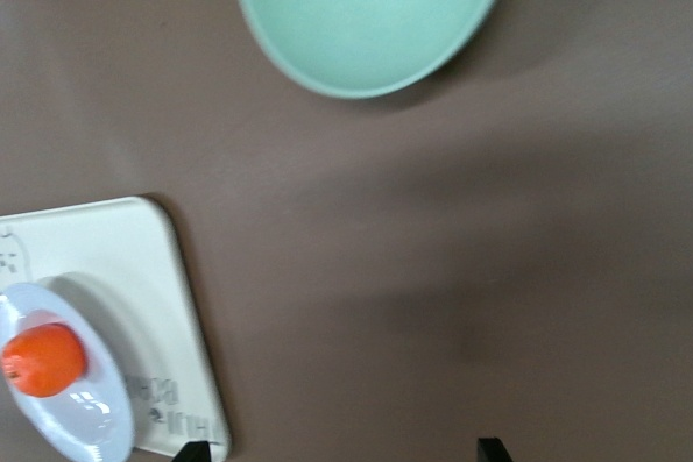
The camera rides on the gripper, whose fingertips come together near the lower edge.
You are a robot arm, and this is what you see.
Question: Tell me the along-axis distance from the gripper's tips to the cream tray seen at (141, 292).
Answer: 26.3 centimetres.

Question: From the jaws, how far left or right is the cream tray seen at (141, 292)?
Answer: Left: 20.7 centimetres.

